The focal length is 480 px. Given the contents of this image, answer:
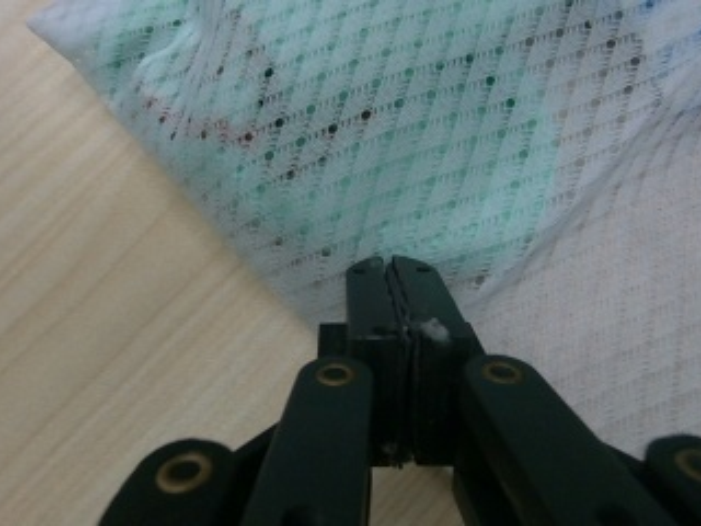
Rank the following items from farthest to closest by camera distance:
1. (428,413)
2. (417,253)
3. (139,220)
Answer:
1. (139,220)
2. (417,253)
3. (428,413)

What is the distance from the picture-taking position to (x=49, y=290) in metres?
0.128

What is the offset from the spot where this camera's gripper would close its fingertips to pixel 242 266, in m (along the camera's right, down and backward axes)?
(-0.038, -0.007, -0.011)

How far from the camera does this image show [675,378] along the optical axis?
0.108 m

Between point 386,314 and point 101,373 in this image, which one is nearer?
point 386,314

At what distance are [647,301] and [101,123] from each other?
0.519ft

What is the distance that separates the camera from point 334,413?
0.203 feet

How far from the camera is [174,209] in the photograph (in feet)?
0.432

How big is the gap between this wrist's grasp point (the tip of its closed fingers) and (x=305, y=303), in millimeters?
21

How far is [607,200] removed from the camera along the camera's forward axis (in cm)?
12.4

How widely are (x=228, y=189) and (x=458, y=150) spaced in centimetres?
6.4

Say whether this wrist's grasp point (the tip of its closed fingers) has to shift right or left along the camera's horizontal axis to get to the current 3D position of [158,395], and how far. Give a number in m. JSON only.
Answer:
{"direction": "left", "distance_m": 0.057}

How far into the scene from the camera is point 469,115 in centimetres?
13.1

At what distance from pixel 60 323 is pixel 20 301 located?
0.047ft

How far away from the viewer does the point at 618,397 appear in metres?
0.108

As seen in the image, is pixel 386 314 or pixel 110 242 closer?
pixel 386 314

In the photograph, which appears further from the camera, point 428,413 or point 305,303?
point 305,303

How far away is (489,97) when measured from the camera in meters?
0.131

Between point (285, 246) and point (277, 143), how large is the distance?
0.030 metres

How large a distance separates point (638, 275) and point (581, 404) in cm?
3.6

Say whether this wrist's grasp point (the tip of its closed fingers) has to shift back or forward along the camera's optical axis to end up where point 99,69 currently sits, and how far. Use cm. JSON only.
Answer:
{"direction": "forward", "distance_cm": 3.3}

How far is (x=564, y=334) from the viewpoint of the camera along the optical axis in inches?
4.49

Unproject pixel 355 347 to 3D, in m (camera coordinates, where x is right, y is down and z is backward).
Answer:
(0.001, 0.013, -0.076)

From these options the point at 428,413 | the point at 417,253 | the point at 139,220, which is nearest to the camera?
the point at 428,413

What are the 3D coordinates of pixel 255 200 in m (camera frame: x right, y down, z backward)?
(-0.026, -0.017, -0.130)

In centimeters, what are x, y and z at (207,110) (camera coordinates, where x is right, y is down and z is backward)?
(-4.1, -4.4, -13.7)
